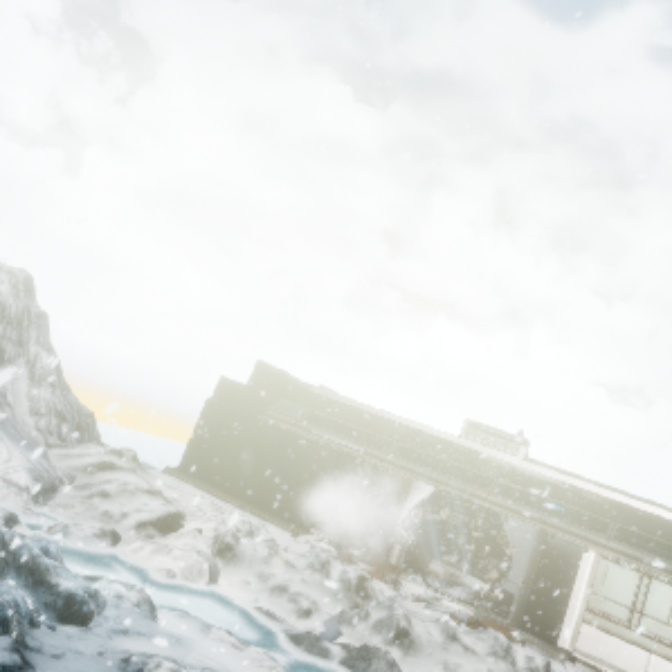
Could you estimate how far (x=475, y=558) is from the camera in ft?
93.4

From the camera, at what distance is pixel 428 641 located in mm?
17206

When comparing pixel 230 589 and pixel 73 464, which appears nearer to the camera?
pixel 230 589

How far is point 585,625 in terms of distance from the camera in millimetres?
19608

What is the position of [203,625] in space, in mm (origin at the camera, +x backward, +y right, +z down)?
(-14538, -2487, 5533)

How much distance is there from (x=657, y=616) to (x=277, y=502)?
38.8ft

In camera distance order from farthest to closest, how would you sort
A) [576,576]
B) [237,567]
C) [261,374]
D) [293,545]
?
[261,374]
[293,545]
[576,576]
[237,567]

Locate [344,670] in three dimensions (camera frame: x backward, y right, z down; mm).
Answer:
(-15199, 248, 6727)

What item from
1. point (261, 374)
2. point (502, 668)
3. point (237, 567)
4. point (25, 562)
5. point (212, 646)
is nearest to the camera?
point (25, 562)

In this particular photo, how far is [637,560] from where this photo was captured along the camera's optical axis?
65.0ft

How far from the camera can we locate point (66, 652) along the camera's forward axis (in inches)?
430

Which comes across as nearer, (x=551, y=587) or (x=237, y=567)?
(x=237, y=567)

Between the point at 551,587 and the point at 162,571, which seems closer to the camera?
the point at 162,571

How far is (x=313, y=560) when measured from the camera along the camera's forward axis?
1927 centimetres

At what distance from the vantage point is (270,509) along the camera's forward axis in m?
24.6

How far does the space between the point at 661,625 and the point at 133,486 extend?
47.6 feet

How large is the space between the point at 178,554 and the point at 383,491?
25.0 ft

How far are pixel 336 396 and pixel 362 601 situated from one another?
10391mm

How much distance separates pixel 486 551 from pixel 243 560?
12.4 metres

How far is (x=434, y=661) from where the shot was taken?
54.6 ft

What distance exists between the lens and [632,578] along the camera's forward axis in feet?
63.6

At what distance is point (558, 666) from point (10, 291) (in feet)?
66.3

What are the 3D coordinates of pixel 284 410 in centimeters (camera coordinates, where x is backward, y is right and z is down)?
(-2637, -176, 262)
